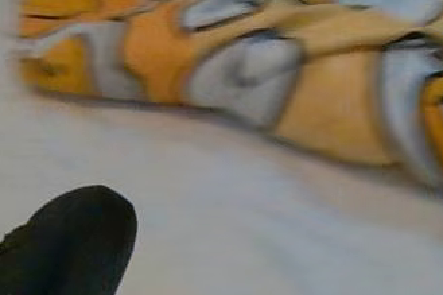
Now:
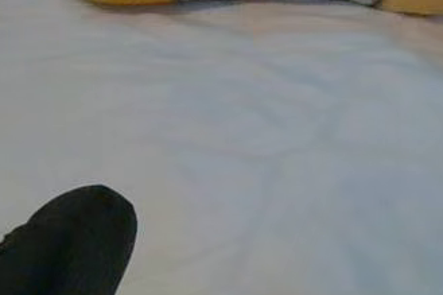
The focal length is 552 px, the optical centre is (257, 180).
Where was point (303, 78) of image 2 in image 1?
[155, 211]
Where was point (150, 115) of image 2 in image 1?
out of view
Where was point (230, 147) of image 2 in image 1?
hidden
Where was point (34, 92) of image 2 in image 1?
out of view
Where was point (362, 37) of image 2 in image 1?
[237, 176]
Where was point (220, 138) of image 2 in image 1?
hidden
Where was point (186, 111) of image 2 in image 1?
hidden
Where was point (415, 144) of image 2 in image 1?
out of view
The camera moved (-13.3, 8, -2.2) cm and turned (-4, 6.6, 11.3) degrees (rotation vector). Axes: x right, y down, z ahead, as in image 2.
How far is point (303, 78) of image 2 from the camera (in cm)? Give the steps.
Match in image 1: (155, 211)
Lens distortion: small
Without the rotation = (155, 211) rotated by (4, -6.6, -11.3) degrees = (93, 199)
Parallax in x = 93 - 303 = -210 px
Pixels from centre = 93 - 257 = -164 px
Depth = (focal length * move right - pixels from centre * move ahead) / parallax = (552 * (-13.3) - (-164) * (-2.2)) / (-210) = (-7341.6 - 360.8) / (-210) = -7702.4 / (-210) = 36.7 cm
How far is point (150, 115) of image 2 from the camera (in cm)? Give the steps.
Match in image 1: out of view, so can't triangulate
Depth by eye ~ 36.3 cm
